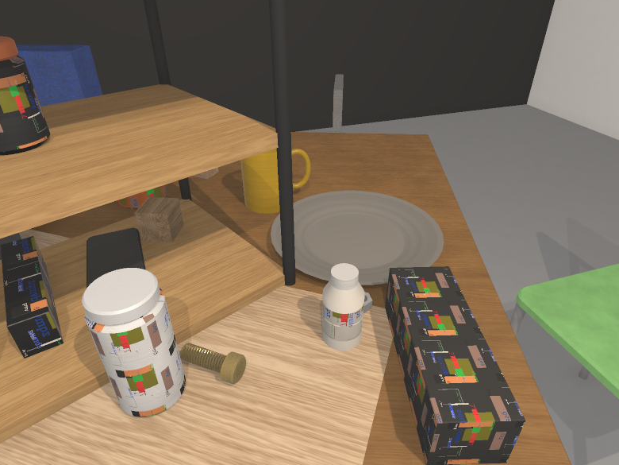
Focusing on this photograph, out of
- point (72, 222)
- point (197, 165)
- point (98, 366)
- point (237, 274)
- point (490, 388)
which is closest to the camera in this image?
point (490, 388)

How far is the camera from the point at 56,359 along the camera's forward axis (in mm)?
463

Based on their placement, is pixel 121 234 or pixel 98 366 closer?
pixel 98 366

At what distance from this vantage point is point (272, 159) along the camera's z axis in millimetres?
703

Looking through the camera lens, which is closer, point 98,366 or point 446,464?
point 446,464

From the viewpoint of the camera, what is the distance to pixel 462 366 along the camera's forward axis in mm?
392

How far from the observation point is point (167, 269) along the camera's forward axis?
59.6 centimetres

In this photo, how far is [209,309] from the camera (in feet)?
1.73

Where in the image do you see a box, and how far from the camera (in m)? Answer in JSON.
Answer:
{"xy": [28, 298], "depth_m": 0.473}

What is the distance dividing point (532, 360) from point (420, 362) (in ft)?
4.26

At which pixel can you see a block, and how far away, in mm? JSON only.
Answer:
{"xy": [159, 218], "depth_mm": 631}

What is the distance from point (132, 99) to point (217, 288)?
11.26 inches

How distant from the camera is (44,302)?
0.47 m

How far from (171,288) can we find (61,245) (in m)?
0.22

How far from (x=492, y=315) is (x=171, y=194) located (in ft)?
1.97

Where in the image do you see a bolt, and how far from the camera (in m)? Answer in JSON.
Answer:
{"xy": [216, 362], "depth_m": 0.453}

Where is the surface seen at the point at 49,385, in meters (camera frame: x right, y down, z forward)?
(-0.267, 0.157, 0.435)

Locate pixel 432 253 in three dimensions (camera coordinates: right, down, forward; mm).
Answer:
(179, 31, 621)

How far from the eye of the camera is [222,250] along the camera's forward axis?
0.63 meters

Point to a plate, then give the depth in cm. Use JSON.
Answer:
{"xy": [360, 234], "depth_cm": 68.9}

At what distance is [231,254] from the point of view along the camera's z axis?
0.62 m
